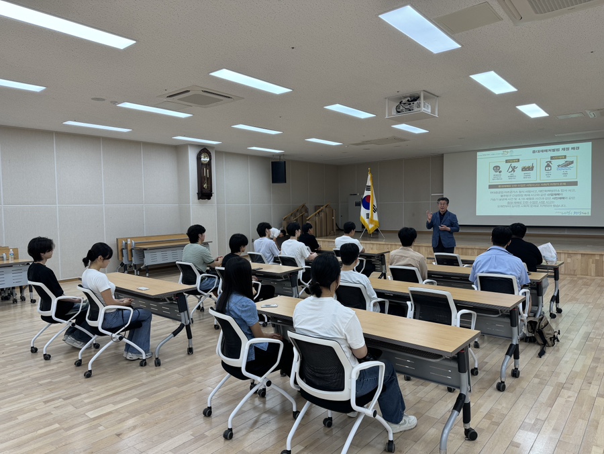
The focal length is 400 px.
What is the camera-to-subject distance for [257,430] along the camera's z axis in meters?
2.66

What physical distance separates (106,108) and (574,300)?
7.82 meters

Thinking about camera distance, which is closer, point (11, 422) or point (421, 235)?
point (11, 422)

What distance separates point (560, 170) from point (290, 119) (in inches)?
298

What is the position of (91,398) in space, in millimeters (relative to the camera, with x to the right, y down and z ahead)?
(-1664, 1356, 3158)

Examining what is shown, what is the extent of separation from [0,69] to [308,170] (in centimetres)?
1055

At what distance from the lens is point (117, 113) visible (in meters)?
6.48

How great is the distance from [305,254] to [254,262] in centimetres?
96

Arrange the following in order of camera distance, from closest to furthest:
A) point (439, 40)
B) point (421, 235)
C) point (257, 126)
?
point (439, 40) < point (257, 126) < point (421, 235)

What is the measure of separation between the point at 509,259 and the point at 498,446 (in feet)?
6.38

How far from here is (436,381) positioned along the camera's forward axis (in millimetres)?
2494

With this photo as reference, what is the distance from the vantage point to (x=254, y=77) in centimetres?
476

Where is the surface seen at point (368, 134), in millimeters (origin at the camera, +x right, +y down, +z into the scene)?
(1447, -2020, 8742)

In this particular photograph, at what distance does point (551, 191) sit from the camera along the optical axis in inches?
408

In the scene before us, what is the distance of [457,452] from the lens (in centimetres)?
235

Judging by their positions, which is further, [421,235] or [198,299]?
[421,235]

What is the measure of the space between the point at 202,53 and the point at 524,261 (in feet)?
14.3

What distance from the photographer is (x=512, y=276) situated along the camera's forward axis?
3660mm

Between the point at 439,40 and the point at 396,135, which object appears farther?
the point at 396,135

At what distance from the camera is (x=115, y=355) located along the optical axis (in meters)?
4.10

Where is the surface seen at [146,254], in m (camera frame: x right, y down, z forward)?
(-3.40, 0.61, 8.73)

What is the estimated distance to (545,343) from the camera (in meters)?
4.07

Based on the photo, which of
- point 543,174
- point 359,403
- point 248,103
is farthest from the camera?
point 543,174
